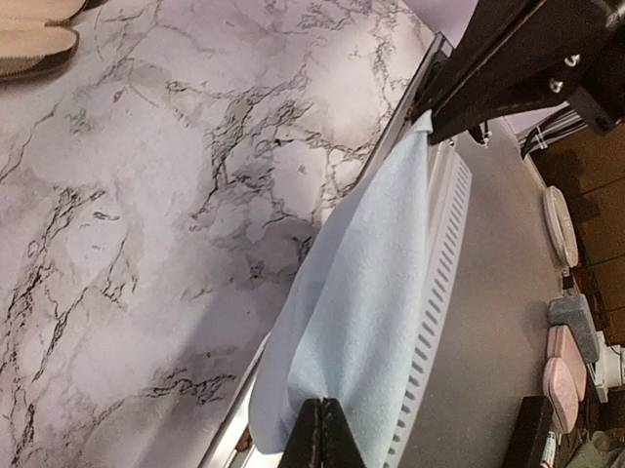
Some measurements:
[request] Find the depth of point 187,289. Use mm.
[reply] 144
[request] How far into the scene is the cloth at 371,292, counting from the camera in mm?
[reply] 96
[request] Which is the more faraway one, point 578,151 or point 74,336?
[reply] point 578,151
[request] I'd like to know the distance between point 578,151 and the cloth at 371,292. Use mm.
[reply] 2764
[request] Relative to the camera, is point 274,246 nearer than point 504,178? Return a boolean.
[reply] true
[request] From the camera, how far is point 253,136 in mm?
[reply] 190
